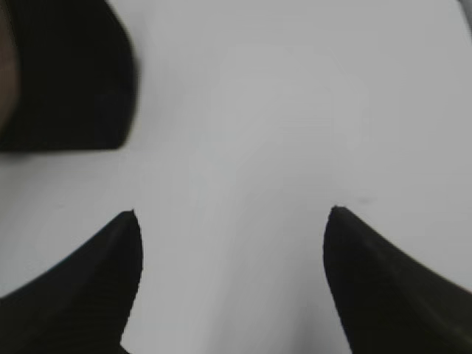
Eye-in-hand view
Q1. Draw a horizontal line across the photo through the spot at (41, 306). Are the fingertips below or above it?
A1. above

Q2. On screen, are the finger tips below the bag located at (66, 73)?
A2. yes

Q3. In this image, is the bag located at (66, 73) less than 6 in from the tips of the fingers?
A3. no

